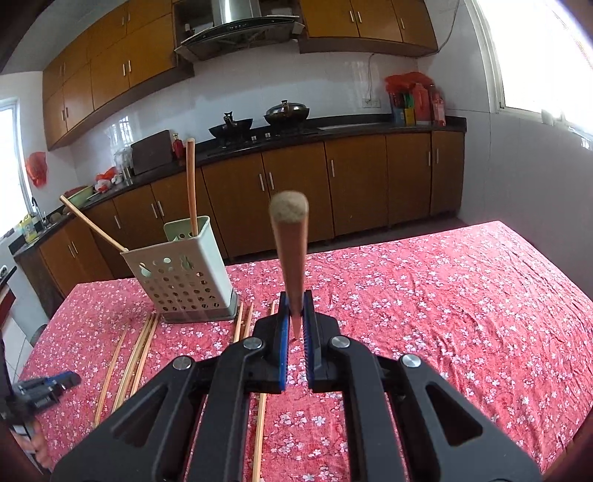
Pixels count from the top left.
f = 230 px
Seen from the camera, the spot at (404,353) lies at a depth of 0.22 metres.
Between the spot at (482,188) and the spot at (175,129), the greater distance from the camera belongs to the spot at (175,129).
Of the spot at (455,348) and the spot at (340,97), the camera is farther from the spot at (340,97).
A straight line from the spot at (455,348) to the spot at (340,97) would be 1.95 metres long.
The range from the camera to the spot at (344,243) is 1.60 metres.
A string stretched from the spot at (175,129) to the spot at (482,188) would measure 2.52 metres.
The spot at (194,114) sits 1.55 metres from the camera.
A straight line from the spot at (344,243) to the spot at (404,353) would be 1.40 metres long.
